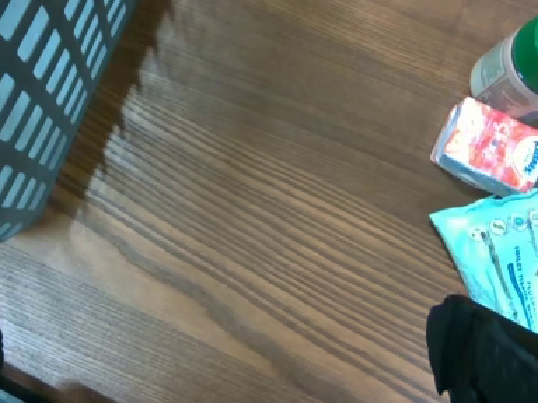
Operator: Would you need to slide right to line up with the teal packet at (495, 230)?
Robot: Yes
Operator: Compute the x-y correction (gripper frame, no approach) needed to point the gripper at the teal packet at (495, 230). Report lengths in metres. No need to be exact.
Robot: 0.20 metres right, 0.12 metres down
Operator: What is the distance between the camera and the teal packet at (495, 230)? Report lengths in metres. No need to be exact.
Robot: 0.33 metres
